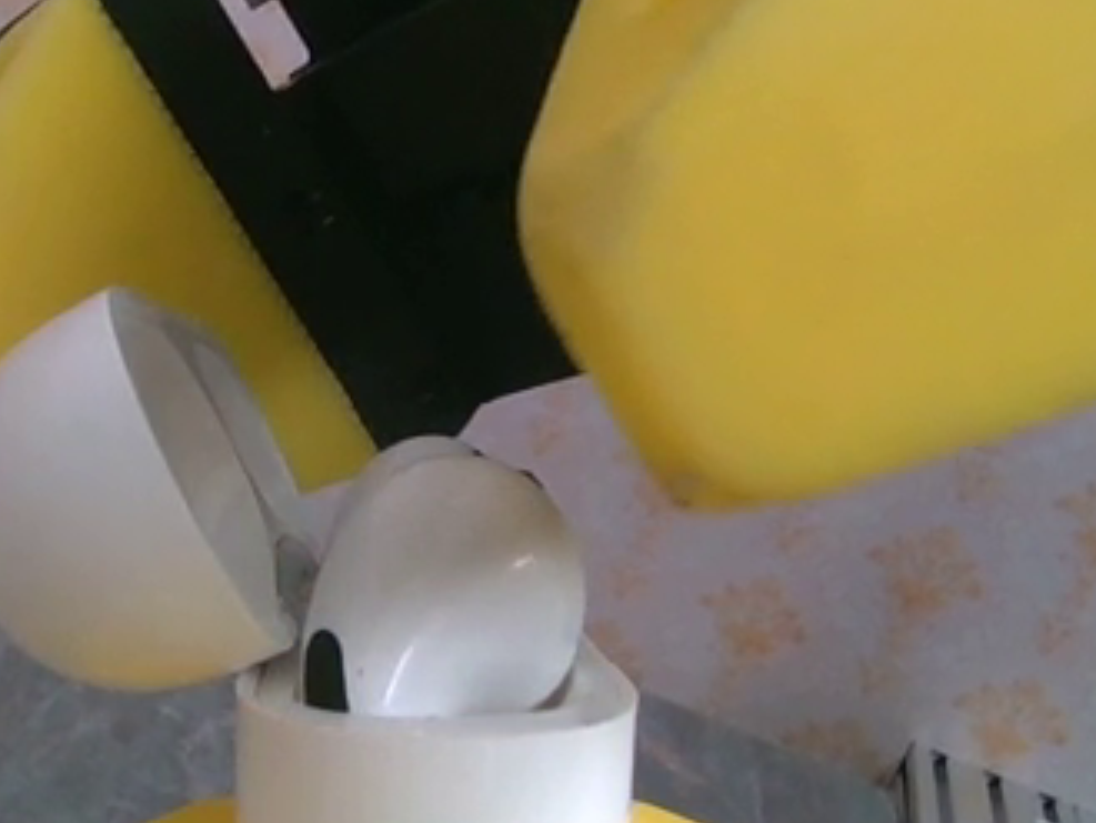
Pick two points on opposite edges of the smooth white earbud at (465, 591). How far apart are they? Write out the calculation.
Actual span ≈ 1.4 cm
Edge pixels: (324, 556), (582, 621)
Span in pixels = √((582 − 324)² + (621 − 556)²) = 266 px
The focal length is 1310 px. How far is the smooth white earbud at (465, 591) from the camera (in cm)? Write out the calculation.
Distance = focal length × actual span / span in pixels = 1310 × 1.4 / 266 = 6.9 cm
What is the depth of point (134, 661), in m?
0.065
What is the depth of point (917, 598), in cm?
68.9
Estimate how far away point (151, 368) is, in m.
0.064
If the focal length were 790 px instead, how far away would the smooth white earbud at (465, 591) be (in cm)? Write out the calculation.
Distance = focal length × actual span / span in pixels = 790 × 1.4 / 266 = 4.2 cm
